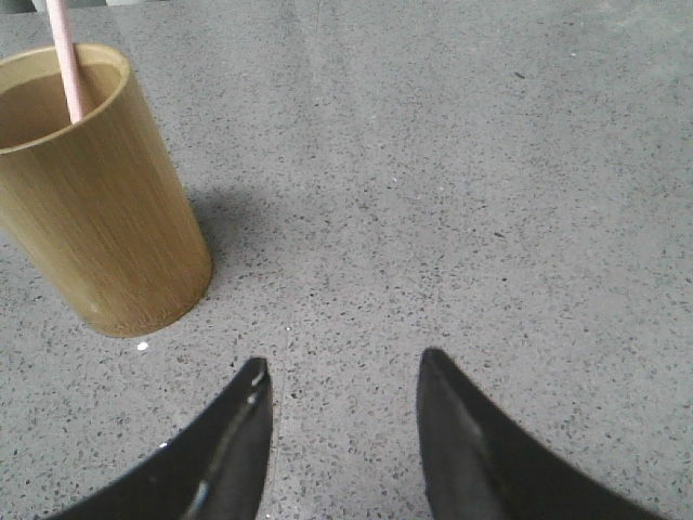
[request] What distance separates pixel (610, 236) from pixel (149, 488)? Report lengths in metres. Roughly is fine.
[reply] My estimate is 0.30 metres.
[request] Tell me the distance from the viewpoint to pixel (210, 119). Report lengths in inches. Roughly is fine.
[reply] The camera is 17 inches from pixel (210, 119).
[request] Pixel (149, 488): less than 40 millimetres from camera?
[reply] Nope.
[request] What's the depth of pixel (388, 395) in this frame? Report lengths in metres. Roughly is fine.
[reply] Roughly 0.26 metres.
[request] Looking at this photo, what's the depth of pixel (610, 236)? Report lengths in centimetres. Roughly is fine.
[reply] The camera is 31 centimetres from pixel (610, 236).
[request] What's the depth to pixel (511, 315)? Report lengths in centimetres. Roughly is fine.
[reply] Around 28 centimetres.
